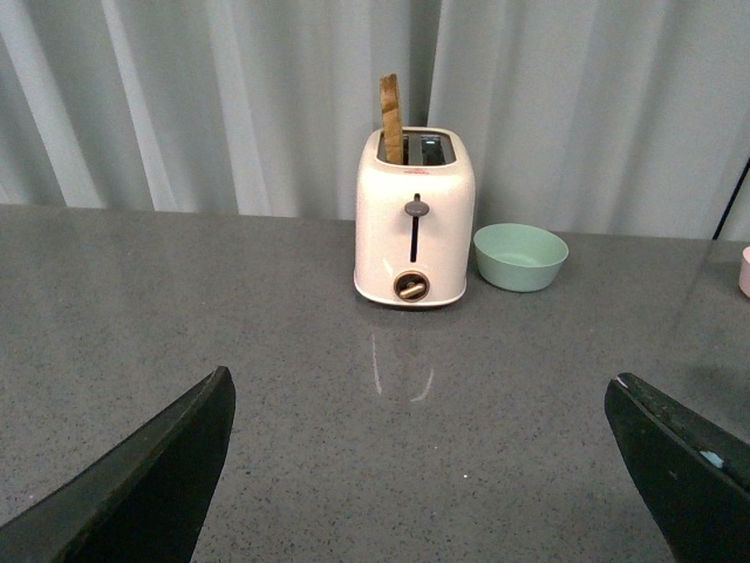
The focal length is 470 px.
Along the approach axis only, how far from the fingertips to the toaster near (414, 217)?
36.7cm
Hey, is the hand aimed at the toaster near (414, 217) to within about 5cm? Answer yes or no.
No
